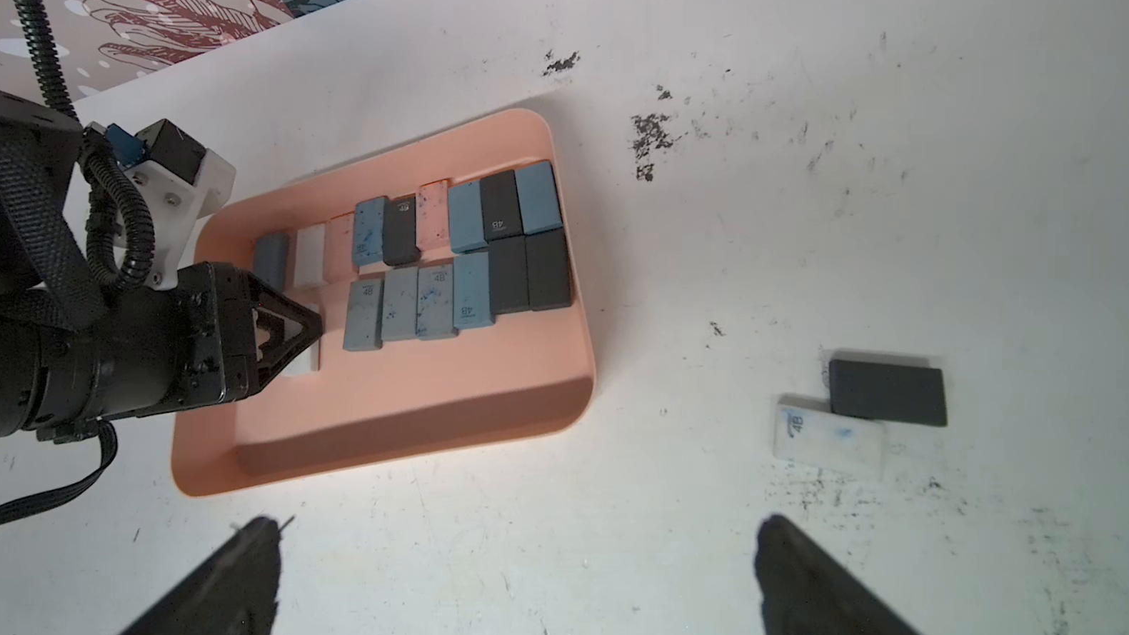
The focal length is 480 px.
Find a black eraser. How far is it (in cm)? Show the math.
Pixel: (887, 391)
Endpoints: (885, 420), (890, 360)
Apparent size = √((890 − 885)² + (420 − 360)²) = 60 px
Real size ≈ 2.7 cm
Distance = focal length × real size ÷ apparent size = 480 × 2.7 ÷ 60 = 21.6 cm
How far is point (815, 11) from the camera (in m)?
0.312
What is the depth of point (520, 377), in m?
0.291
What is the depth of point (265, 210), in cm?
35.7
